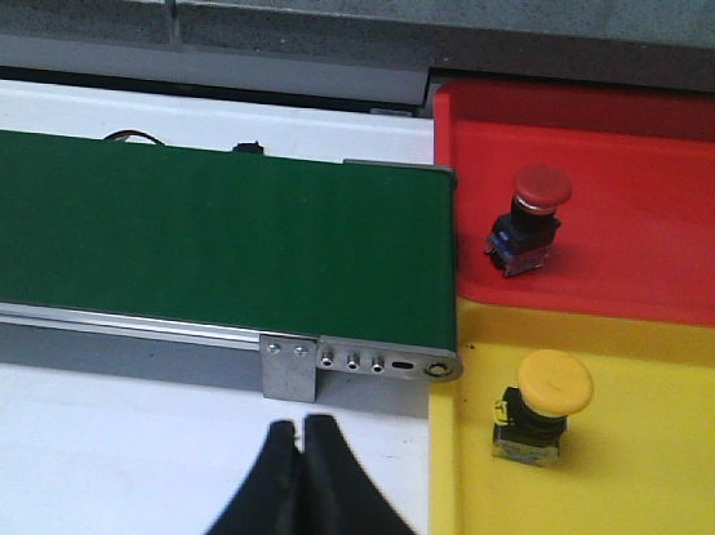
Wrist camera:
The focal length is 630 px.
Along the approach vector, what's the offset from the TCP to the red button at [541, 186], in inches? 12.5
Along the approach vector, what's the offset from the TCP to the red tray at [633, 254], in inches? 14.3
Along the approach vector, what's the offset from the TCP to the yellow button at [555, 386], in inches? 7.6
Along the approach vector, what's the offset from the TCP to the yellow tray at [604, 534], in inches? 7.4
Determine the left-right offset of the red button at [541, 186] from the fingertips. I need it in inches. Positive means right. 6.0
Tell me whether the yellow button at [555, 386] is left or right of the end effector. right
